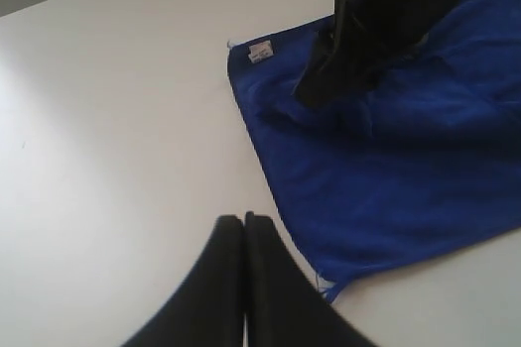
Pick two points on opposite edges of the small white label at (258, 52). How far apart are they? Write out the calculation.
Real size ≈ 2.7 cm
Edge pixels: (248, 56), (271, 47)
Size in pixels = sqrt((271 - 248)^2 + (56 - 47)^2) = 25 px
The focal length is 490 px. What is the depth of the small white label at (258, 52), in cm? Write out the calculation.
Depth = focal length * real size / size in pixels = 490 * 2.7 / 25 = 52.9 cm
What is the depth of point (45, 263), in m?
0.428
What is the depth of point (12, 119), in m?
0.576
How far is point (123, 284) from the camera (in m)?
0.394
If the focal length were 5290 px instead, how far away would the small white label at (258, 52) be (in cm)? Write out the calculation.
Depth = focal length * real size / size in pixels = 5290 * 2.7 / 25 = 571.3 cm
